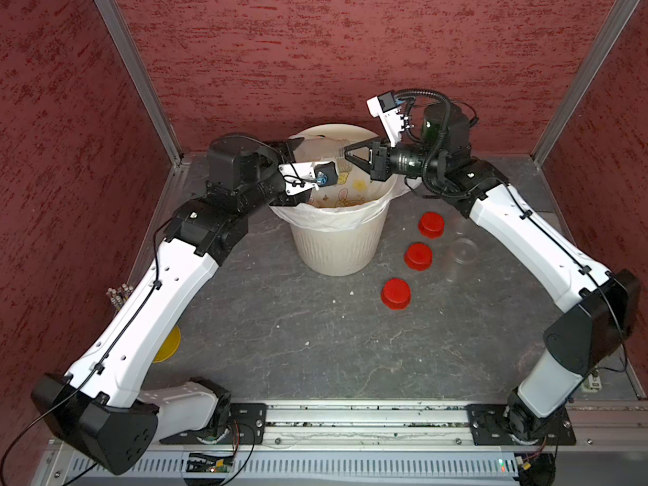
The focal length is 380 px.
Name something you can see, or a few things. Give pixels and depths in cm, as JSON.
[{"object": "right red lid jar", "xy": [449, 256], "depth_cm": 100.7}]
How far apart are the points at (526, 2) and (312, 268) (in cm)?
82.1
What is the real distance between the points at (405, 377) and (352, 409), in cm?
12.9
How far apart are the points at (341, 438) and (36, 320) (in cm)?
61.6
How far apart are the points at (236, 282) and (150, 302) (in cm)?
54.3
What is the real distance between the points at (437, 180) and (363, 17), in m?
0.521
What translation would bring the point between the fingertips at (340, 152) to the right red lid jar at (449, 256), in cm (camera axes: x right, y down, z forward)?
28.9, 24.6, 30.2
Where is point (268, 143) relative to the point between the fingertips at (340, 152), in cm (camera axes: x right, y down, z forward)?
-11.8, -0.6, -7.7
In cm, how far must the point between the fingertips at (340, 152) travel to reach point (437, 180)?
19.9
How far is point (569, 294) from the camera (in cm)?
46.4
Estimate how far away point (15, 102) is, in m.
0.654
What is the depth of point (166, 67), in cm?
103.3
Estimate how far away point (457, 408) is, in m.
0.790
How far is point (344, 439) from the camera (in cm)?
74.6
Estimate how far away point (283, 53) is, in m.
0.985
